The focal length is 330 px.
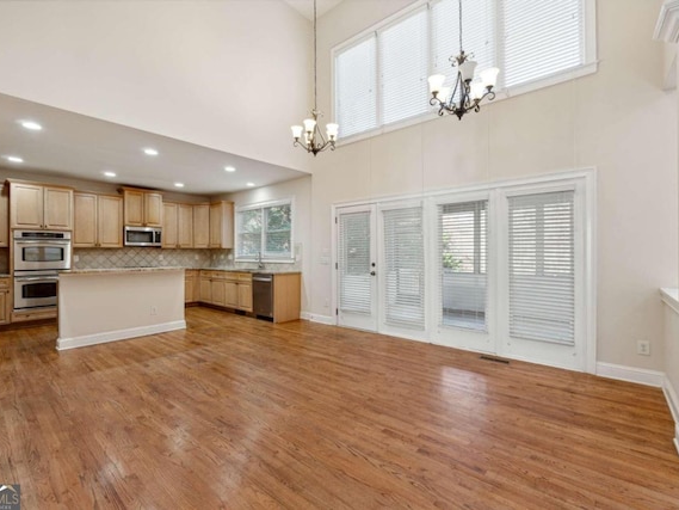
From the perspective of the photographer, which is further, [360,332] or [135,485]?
[360,332]

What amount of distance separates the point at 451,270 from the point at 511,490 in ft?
9.71

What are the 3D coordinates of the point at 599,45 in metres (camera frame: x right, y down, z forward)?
(2.66, -2.14, 3.54)

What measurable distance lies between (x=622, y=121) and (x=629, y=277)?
5.06ft

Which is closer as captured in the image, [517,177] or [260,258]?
[517,177]

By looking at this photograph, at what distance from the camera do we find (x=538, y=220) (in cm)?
387

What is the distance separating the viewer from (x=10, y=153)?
473cm

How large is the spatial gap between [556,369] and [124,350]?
5.16m

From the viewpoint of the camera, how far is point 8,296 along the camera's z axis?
17.0 ft

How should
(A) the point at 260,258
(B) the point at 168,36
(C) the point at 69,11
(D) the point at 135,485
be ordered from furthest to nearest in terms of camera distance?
(A) the point at 260,258, (B) the point at 168,36, (C) the point at 69,11, (D) the point at 135,485

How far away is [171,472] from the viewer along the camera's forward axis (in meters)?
1.88

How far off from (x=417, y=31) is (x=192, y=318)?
20.5 ft

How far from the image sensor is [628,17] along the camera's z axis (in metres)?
3.38

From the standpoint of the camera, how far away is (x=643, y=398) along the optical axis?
9.80ft

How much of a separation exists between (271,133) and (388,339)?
3.77 m

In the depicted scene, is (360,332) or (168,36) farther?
(360,332)

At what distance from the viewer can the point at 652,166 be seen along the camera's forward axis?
10.8ft

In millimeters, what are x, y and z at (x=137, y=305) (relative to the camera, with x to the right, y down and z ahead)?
(-3083, 763, 4953)

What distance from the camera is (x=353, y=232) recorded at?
5632 millimetres

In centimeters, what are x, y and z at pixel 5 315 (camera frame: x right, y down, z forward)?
(-538, 98, 513)

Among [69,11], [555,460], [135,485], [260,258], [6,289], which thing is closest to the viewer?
[135,485]

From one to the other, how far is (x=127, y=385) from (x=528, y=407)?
3585mm

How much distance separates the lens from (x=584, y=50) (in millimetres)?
3636
